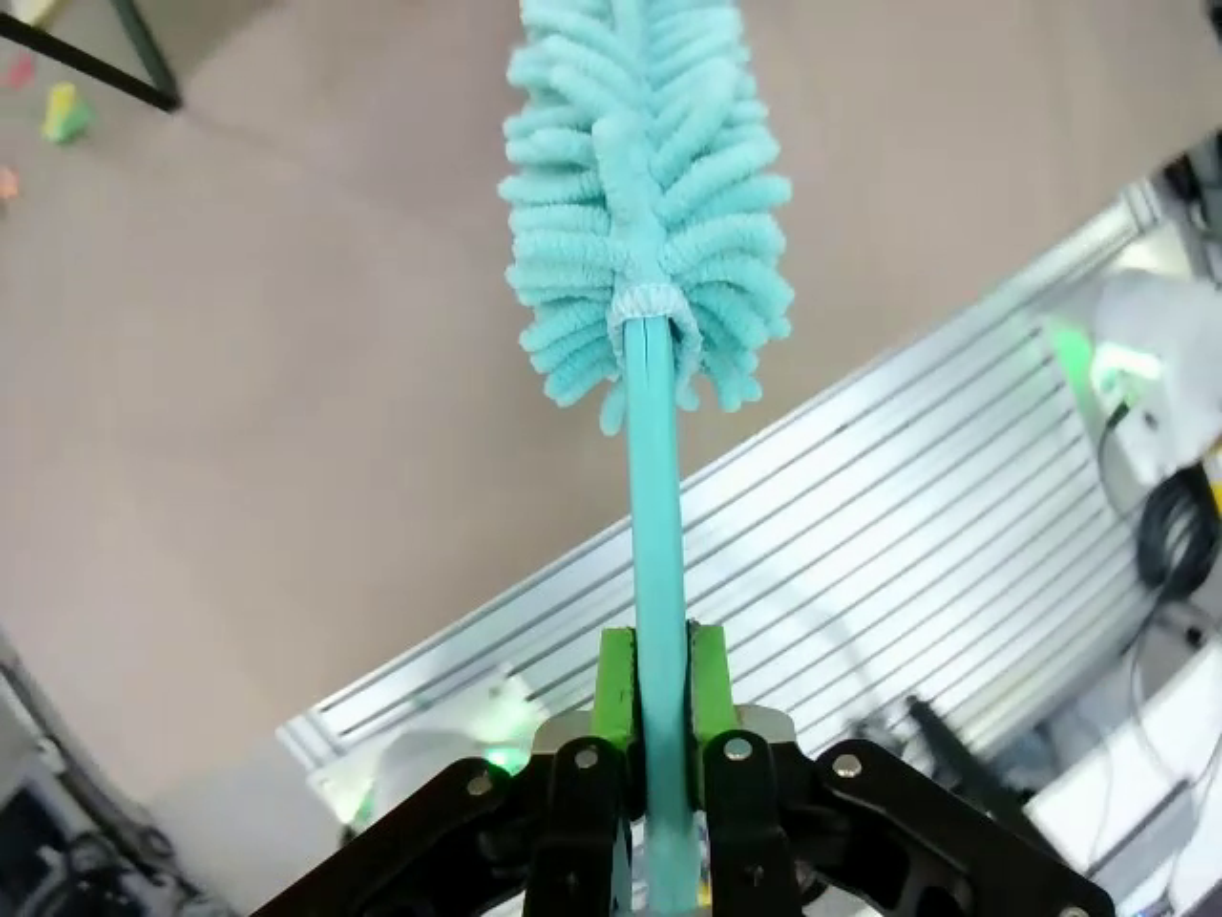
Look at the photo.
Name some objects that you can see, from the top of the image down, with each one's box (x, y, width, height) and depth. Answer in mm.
black cable coil: [1136, 464, 86, 138], 605 mm
black metal stand leg: [907, 697, 153, 163], 390 mm

